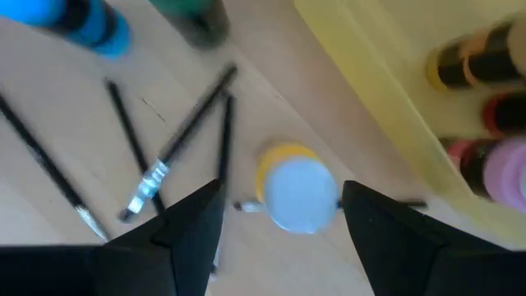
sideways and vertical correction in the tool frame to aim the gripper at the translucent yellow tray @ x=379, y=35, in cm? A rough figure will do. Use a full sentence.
The sideways and vertical offset from the gripper's axis to the translucent yellow tray @ x=379, y=35 is 7 centimetres right and 6 centimetres up.
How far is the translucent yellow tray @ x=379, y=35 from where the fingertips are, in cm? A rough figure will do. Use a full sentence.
The gap between the jaw tips and the translucent yellow tray @ x=379, y=35 is about 14 centimetres.
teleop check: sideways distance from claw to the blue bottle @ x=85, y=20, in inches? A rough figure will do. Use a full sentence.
The lateral move that lines the hand up with the blue bottle @ x=85, y=20 is 4 inches left.
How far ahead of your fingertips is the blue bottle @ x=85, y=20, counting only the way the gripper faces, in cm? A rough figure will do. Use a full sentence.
Looking down the gripper's axis, the fingertips are behind the blue bottle @ x=85, y=20 by 6 centimetres.
